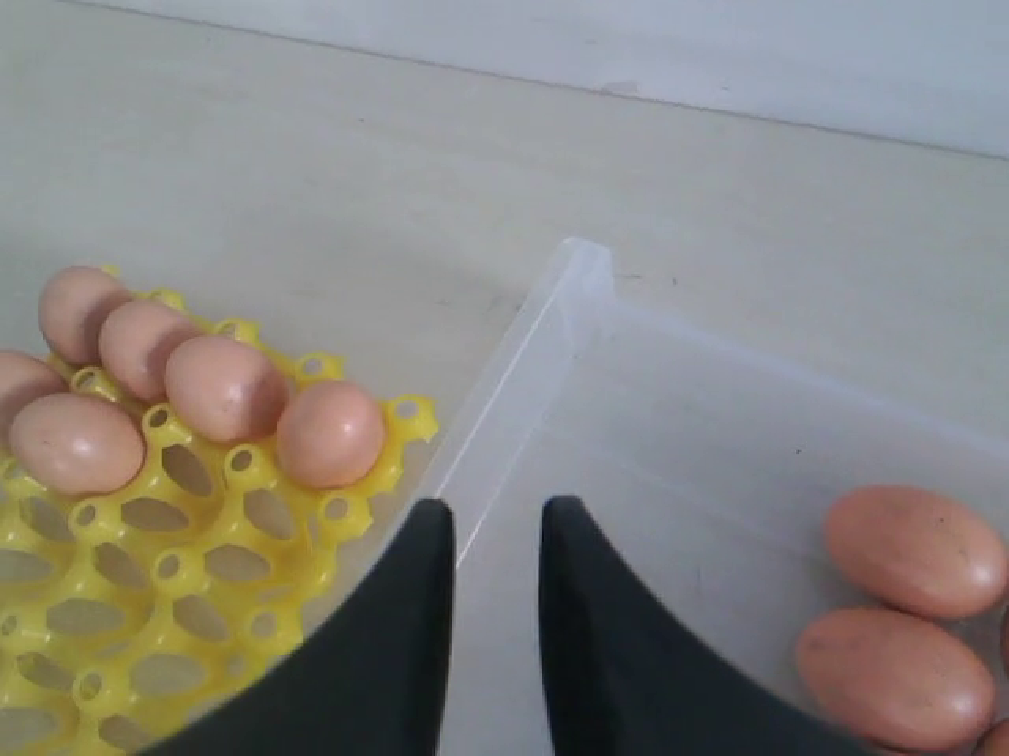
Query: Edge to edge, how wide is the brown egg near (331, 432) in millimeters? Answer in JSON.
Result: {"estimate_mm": 43}
